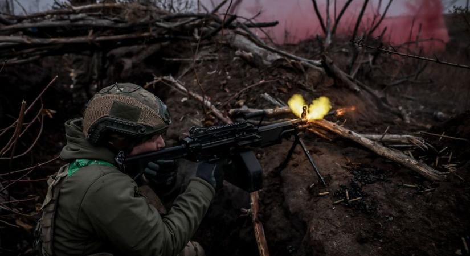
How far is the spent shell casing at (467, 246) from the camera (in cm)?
197.9
